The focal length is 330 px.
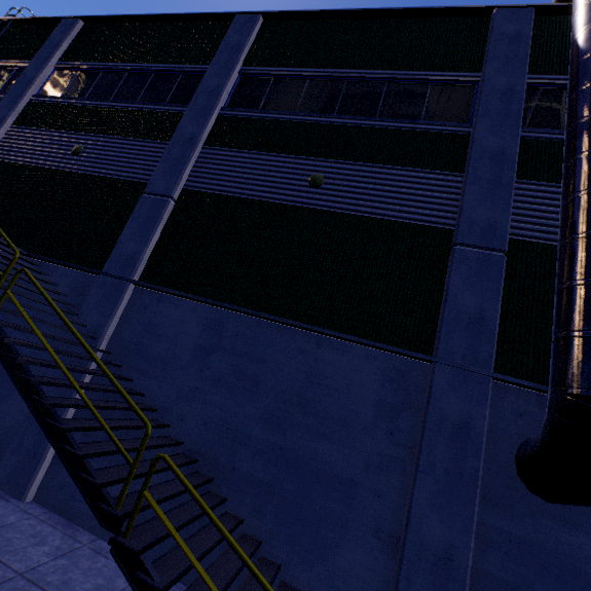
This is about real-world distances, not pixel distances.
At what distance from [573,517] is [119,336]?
9141 mm

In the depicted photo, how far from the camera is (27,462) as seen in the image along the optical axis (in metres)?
6.82

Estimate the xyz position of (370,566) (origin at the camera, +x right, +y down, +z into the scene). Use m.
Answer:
(1.21, 4.39, 5.47)

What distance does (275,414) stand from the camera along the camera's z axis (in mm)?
6525

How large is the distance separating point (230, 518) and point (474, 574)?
395 centimetres

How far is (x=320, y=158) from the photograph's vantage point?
28.0ft

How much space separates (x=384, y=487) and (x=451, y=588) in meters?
1.50

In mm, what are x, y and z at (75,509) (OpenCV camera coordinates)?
(-4400, 4257, 6542)

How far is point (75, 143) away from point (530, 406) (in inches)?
552

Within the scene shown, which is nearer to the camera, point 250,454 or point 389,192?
point 250,454

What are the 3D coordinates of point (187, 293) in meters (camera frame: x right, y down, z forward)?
(-2.59, -0.06, 7.81)

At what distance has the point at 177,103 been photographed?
10472 mm

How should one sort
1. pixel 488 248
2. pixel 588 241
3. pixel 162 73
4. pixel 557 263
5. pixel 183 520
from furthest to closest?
pixel 162 73, pixel 488 248, pixel 557 263, pixel 588 241, pixel 183 520

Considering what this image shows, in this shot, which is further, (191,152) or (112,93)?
(112,93)

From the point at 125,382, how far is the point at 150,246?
3.39m

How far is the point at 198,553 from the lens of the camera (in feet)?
14.5

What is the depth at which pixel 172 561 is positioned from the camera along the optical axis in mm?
4028

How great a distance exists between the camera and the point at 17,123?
449 inches

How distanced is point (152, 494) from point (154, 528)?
20.4 inches

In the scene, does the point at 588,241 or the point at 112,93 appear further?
the point at 112,93

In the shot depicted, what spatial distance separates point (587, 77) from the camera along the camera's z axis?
638 centimetres

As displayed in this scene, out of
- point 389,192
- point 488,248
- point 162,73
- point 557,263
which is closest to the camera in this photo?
point 557,263

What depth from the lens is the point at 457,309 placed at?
253 inches
